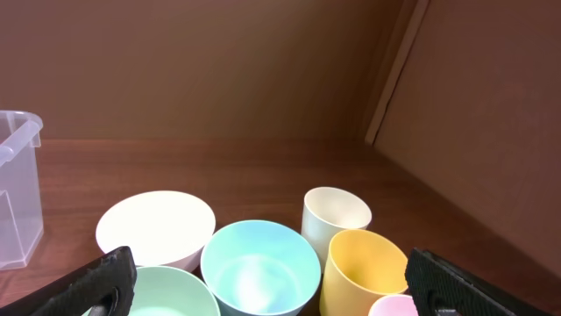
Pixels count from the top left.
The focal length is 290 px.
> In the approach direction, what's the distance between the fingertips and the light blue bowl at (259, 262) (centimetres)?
Approximately 18.3 cm.
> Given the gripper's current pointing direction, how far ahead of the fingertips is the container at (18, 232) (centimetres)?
Approximately 14.2 cm.
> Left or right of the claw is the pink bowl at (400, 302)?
Right.
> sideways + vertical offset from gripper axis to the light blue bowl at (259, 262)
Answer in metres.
0.022 m to the left, 0.183 m down.
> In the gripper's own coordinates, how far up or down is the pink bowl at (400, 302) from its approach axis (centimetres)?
12.7 cm down.
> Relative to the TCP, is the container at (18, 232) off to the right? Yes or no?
No.
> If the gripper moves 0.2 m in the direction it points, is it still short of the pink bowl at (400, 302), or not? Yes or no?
No.
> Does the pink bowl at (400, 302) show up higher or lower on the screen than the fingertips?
Lower.
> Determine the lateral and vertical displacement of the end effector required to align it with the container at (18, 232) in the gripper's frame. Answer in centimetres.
24.9 cm to the left, 10.6 cm down.
